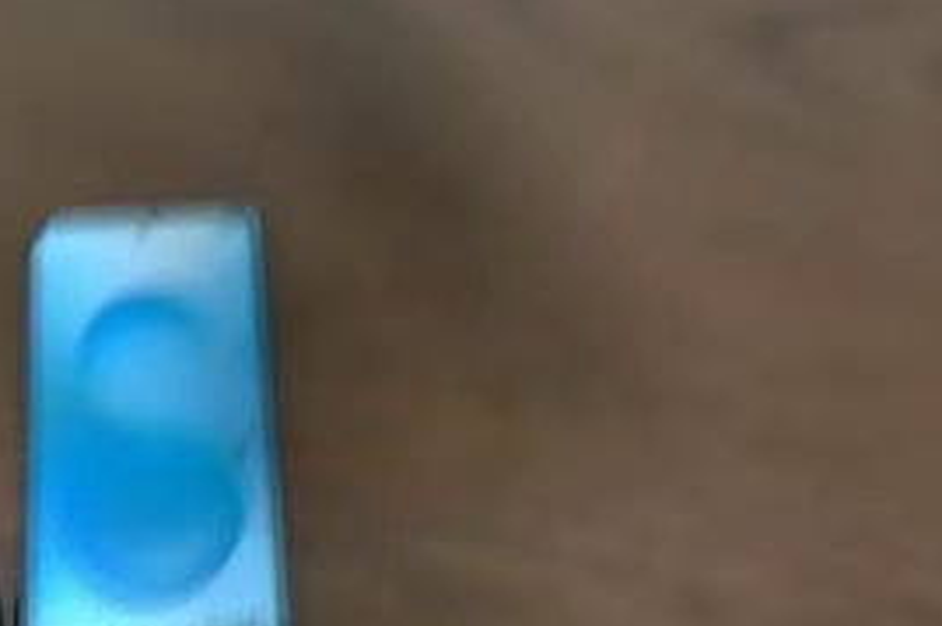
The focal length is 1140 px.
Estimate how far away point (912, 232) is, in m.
0.474
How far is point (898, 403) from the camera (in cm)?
43.5
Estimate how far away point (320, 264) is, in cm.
40.8
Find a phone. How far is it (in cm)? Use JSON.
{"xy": [152, 463], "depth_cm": 35.4}
